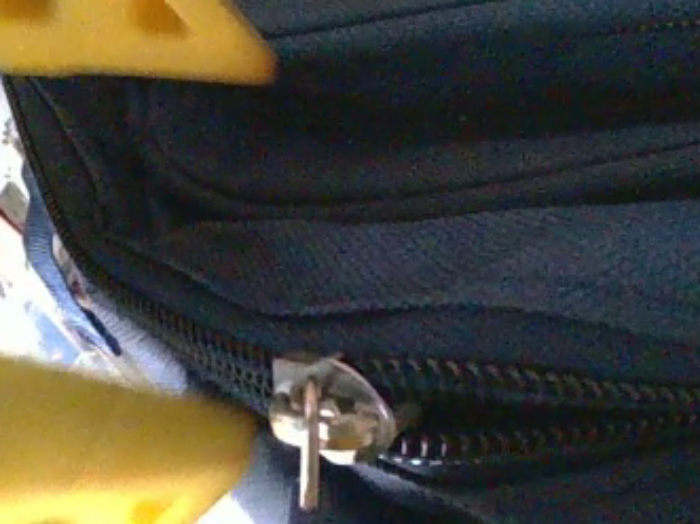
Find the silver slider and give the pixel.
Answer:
(314,408)

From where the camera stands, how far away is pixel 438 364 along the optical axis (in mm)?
104

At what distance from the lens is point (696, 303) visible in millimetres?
99

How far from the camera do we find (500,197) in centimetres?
11.6

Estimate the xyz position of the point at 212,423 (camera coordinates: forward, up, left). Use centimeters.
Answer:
(11.0, -2.2, 1.9)

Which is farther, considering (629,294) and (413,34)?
(413,34)

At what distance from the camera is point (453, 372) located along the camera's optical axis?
103mm

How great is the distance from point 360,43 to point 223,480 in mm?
68

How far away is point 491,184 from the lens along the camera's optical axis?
0.12 m

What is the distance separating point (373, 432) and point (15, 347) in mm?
239

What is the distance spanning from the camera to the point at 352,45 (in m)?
0.13

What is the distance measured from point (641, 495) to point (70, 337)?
22.1cm

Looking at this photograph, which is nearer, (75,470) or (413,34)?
(75,470)

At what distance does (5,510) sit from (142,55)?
5.3cm

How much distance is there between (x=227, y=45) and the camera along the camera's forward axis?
87 millimetres

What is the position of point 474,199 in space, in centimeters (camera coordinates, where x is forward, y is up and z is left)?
(11.8, 0.9, -1.7)

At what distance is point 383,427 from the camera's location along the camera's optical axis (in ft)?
0.32
